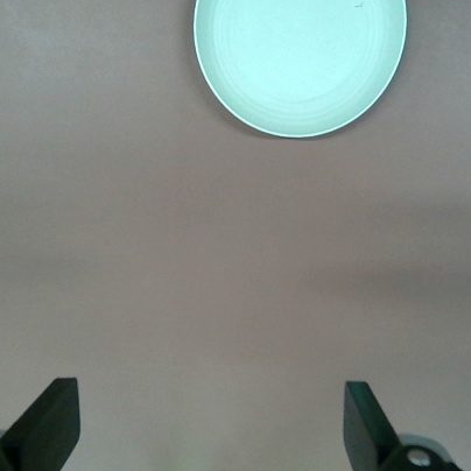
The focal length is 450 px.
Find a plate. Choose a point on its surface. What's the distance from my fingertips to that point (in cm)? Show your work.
Where the fingertips would meet: pixel (215, 391), depth ≈ 16.4 cm
Plate: pixel (301, 23), depth ≈ 49.3 cm
Forward = object depth − fingertip depth = 49.3 − 16.4 = 32.9 cm
Right of the fingertips ≈ 7.2 cm
Down from the fingertips ≈ -28.3 cm
Total distance = √(forward² + right² + down²) = √(32.9² + 7.2² + (-28.3)²) = 44.0 cm
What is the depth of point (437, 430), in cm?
61.2
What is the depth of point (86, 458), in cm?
65.4
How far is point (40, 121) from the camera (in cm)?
53.6
